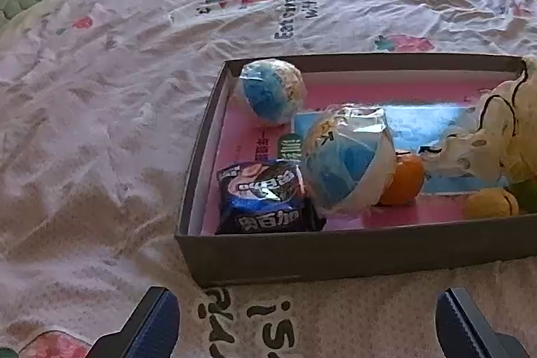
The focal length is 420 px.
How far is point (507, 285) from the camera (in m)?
0.213
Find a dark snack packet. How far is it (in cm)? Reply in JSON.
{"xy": [267, 198], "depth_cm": 23.5}
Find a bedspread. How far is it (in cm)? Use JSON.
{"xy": [44, 191], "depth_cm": 26.8}
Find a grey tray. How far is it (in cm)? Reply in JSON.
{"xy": [407, 252], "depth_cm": 21.7}
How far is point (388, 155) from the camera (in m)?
0.211
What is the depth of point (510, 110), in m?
0.234
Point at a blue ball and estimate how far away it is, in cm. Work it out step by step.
Position in the image: (273, 88)
Edge pixels: (272, 59), (272, 124)
Apparent size = 124 - 59 = 65 px
Actual size ~ 5.1 cm
Depth = focal length * actual size / apparent size = 420 * 5.1 / 65 = 33.0 cm
